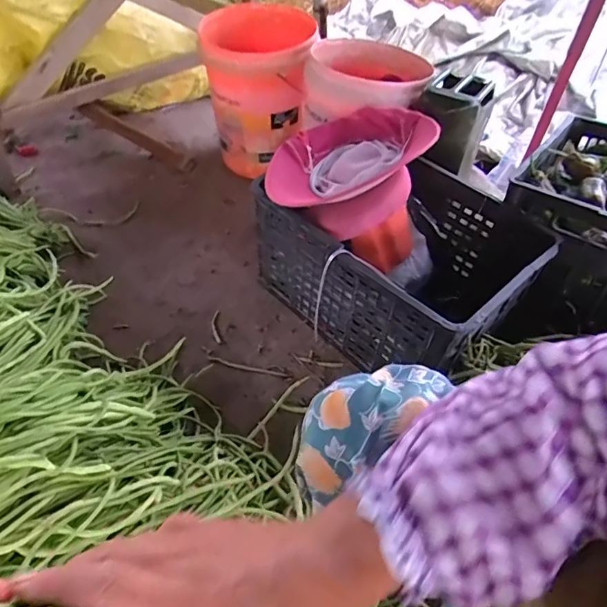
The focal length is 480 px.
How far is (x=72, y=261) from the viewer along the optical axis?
1146mm

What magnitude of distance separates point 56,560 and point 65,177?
3.666ft

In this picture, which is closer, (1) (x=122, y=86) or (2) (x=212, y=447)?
(2) (x=212, y=447)

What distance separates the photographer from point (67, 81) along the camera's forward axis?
1365 millimetres

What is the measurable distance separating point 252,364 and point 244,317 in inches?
5.09

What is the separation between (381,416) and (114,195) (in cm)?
117.4

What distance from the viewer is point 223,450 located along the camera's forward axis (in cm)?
78.6

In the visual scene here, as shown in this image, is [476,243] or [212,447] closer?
[212,447]

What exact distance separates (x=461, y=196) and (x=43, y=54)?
1.12 meters

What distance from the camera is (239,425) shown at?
0.86 m

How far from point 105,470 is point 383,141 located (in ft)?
2.66

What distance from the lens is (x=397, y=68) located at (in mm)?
1333

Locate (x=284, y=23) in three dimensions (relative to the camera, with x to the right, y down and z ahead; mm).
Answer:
(-50, -732, 1245)

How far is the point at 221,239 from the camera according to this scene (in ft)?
4.06

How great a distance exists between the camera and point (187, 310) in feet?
3.47

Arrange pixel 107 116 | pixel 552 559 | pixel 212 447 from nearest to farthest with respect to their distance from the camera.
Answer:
pixel 552 559
pixel 212 447
pixel 107 116

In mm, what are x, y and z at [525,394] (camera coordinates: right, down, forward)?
(136, 55, 291)

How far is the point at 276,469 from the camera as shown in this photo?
31.58 inches

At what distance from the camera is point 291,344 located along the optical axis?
100.4 cm

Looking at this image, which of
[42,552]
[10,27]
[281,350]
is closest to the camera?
[42,552]

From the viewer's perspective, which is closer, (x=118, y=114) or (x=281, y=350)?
(x=281, y=350)

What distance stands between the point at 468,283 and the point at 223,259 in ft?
1.92

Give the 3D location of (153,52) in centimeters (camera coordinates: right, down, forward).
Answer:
(-46.5, -77.9, 147.7)
